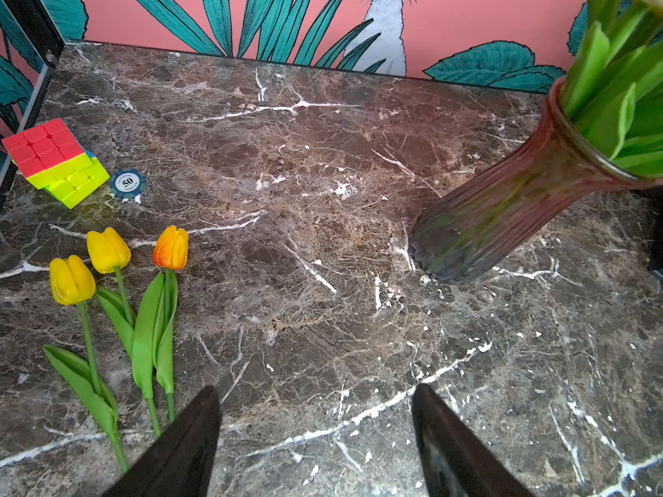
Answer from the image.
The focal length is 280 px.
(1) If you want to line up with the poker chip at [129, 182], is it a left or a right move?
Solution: left
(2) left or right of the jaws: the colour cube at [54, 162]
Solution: left
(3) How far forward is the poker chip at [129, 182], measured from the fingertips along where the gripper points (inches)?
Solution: 10.8
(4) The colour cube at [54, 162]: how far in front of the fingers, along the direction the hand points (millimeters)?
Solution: 221
